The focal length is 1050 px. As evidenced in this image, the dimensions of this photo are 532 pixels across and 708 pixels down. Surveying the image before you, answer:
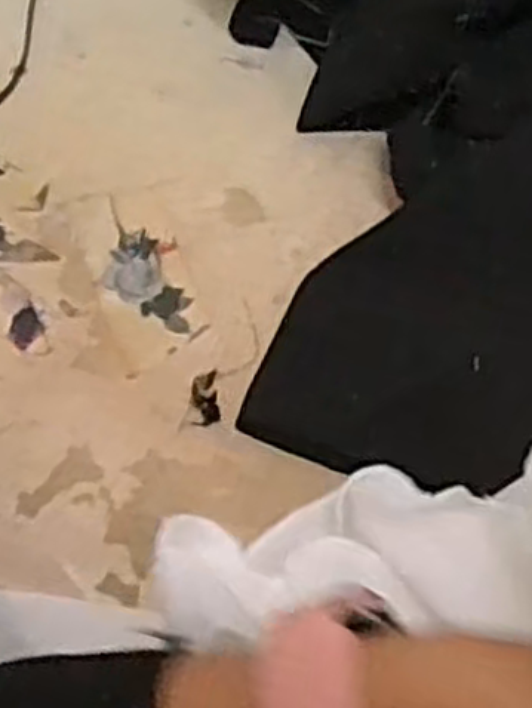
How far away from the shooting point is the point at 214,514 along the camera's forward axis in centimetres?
43.1

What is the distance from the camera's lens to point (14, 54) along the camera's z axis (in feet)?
1.840

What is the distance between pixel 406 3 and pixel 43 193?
0.660 ft

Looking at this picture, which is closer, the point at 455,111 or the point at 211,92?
the point at 455,111

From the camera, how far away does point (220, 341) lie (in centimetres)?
47.2

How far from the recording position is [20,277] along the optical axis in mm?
485

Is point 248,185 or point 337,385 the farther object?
point 248,185

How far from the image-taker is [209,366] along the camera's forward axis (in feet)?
1.524

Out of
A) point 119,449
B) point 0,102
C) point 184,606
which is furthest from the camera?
point 0,102

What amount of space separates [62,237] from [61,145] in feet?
0.192

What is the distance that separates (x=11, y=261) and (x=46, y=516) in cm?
12.9

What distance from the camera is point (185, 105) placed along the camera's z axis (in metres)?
0.551

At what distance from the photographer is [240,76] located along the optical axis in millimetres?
566

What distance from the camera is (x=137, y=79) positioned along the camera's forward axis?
1.840ft

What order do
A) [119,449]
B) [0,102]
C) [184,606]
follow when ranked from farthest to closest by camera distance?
[0,102] → [119,449] → [184,606]

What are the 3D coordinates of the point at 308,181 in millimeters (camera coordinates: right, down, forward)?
(22, -87, 523)

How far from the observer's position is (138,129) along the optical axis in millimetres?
539

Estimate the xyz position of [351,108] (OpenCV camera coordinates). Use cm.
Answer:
(4.4, -12.5, 52.5)

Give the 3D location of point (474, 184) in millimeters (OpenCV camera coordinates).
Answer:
(95, -78, 473)

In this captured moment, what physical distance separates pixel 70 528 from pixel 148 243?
0.473 ft

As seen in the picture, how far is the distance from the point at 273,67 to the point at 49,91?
0.122m

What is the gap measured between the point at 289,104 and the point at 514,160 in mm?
140
